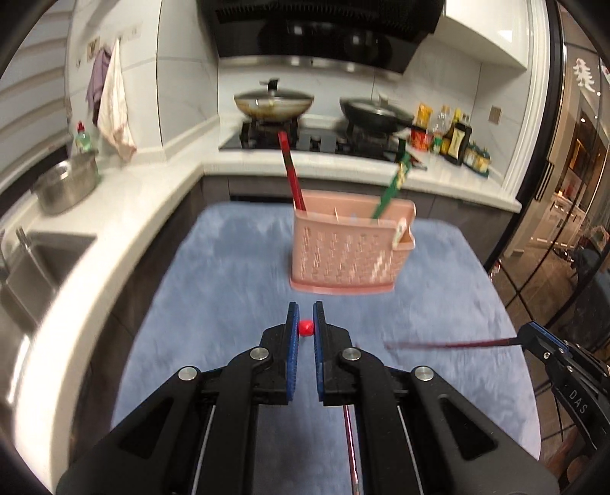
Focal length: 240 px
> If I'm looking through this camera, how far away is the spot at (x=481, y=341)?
I'd say 31.0 centimetres.
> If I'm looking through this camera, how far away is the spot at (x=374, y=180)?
I'd say 68.9 centimetres.
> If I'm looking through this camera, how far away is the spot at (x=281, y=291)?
I'd say 37.8 centimetres.
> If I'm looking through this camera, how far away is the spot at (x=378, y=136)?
I'd say 87.0 centimetres.
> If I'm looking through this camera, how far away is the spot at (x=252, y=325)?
I'd say 32.4 centimetres.
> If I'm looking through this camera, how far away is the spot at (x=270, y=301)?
I'd say 35.9 centimetres.
